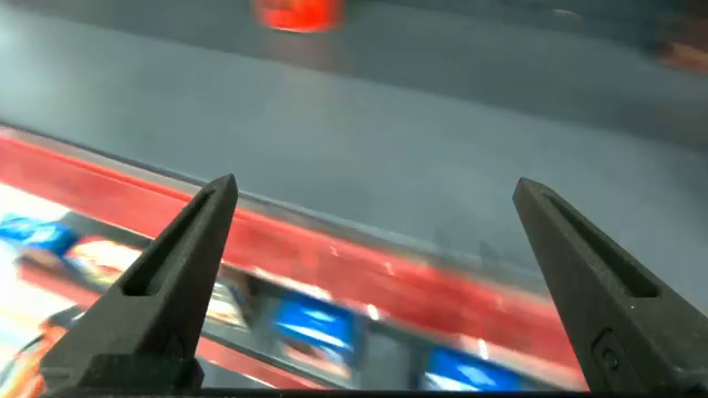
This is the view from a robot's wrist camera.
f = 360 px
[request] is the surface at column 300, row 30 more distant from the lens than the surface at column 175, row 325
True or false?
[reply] true
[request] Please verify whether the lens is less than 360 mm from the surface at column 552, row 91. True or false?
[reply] true
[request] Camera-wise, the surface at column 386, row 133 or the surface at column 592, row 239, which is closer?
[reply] the surface at column 592, row 239
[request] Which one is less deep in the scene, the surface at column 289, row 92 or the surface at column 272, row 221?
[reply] the surface at column 272, row 221
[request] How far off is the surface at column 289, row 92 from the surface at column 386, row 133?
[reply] about 84 mm
